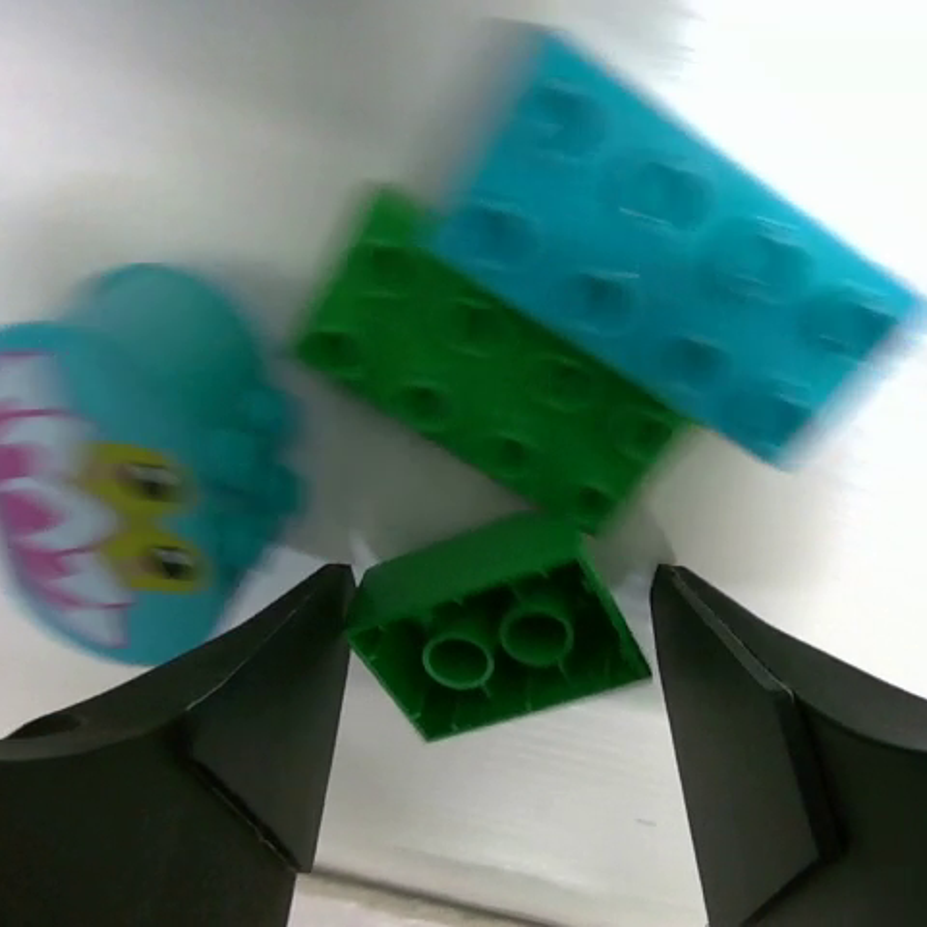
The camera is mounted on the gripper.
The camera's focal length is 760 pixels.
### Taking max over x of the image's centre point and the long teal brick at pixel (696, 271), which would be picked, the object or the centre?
The object

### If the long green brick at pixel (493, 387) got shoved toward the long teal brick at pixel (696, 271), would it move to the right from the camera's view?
Yes

